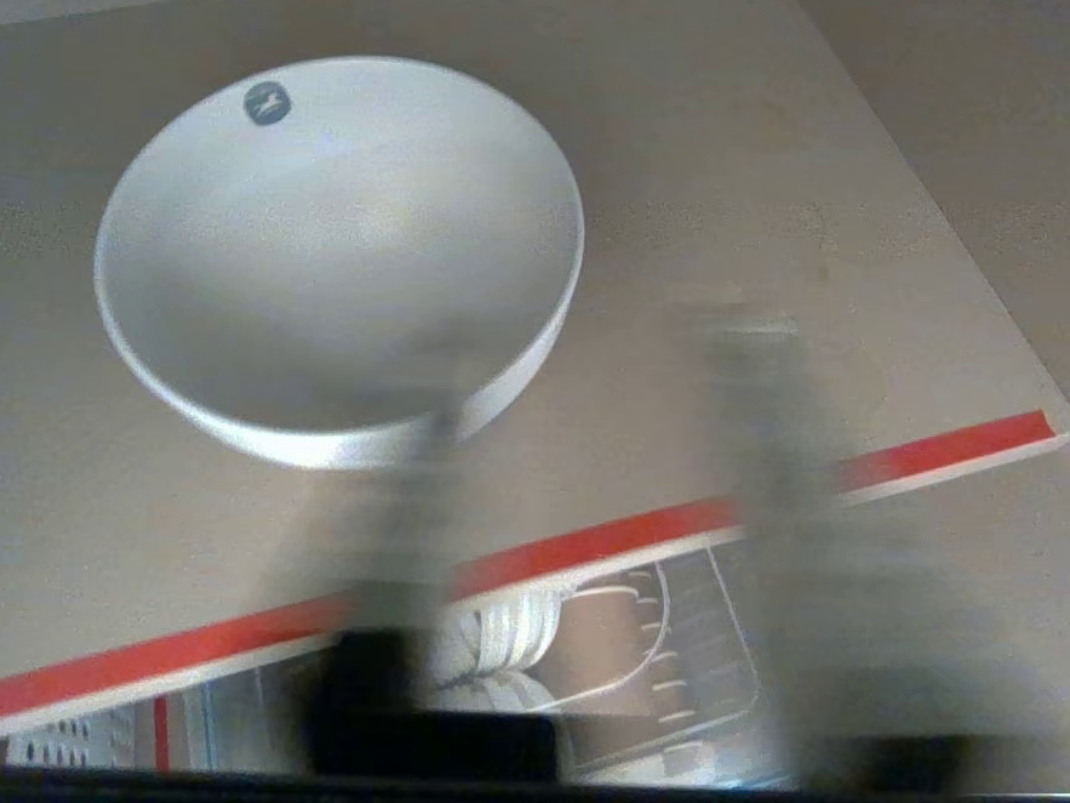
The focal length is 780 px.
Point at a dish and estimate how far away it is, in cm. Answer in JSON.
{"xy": [333, 246], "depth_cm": 21.1}
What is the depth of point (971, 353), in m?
0.245
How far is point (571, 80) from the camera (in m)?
0.308
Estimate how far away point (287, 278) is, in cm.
20.5
